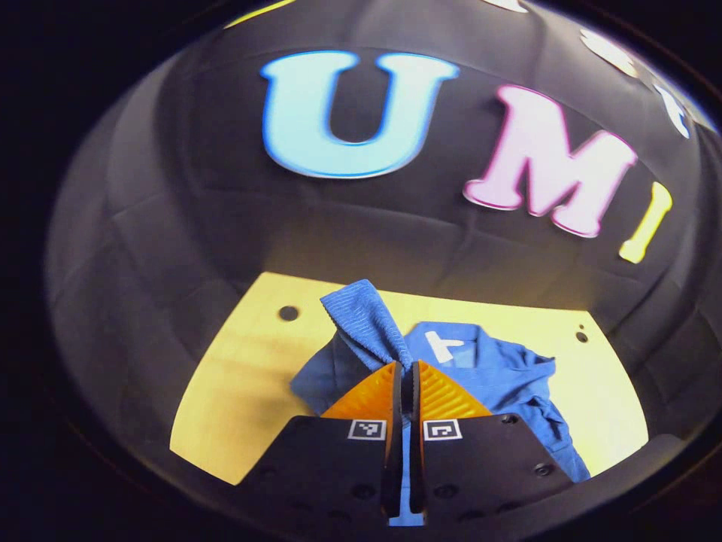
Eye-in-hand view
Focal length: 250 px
Input: For this image, is the camera closer to point (558, 353) or not, when compared with point (439, 141)?
Output: No
Input: How far are the counter near (239, 377) and the blue sleeve near (363, 319) from each other? Roughly is fine. Tell me briefly.
Output: ~41 cm
Input: What is the depth value of the shirt near (494, 369)? Roughly is fine. Tell me briefly.
Output: About 38 cm from the camera.
Input: is the counter near (239, 377) further away than 30 cm from cam
Output: Yes
Input: How far away does the blue sleeve near (363, 319) sit from the point where this was shot? Roughly is fine. Tell me briefly.
Output: About 17 cm.
Input: Which is at less depth: point (411, 203) or point (330, 428)? Tell me briefly.
Output: Pretty sure it's point (330, 428).
Input: Give me the depth of point (396, 184). Roughly is fine. Tell me briefly.
Output: It's roughly 38 cm from the lens.
